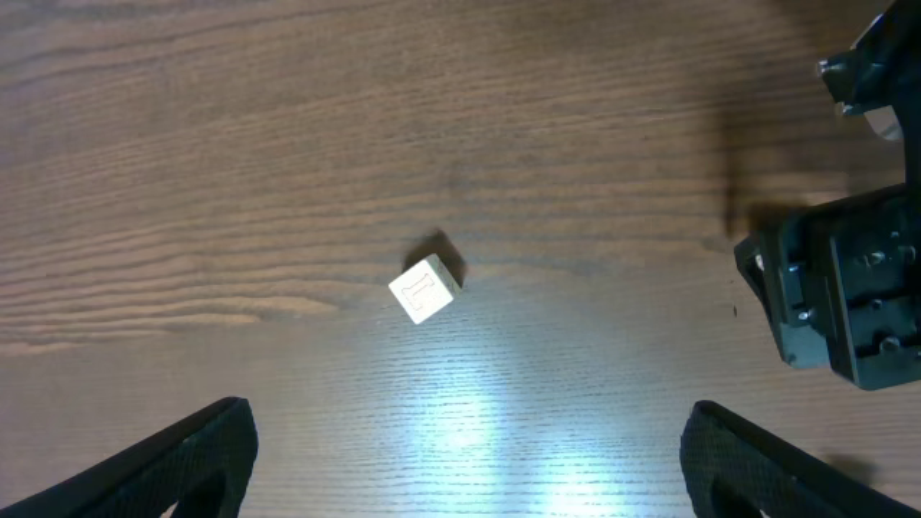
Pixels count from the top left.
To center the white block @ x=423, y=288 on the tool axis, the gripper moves 2.4 centimeters left and 6.8 centimeters down.
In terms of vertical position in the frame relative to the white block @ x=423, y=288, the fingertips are further down.
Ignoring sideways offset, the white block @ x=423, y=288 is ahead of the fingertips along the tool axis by 17.5 centimeters.
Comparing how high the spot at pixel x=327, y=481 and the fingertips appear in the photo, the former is lower.
